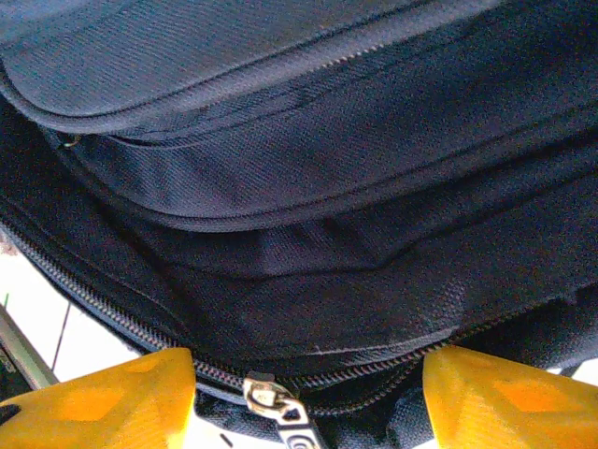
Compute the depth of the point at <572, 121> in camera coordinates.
Roughly 8.0 cm.
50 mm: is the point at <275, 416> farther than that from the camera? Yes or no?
yes
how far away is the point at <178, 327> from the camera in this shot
Its depth is about 9.6 cm.
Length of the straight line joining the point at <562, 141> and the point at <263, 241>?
7.6 cm or so.
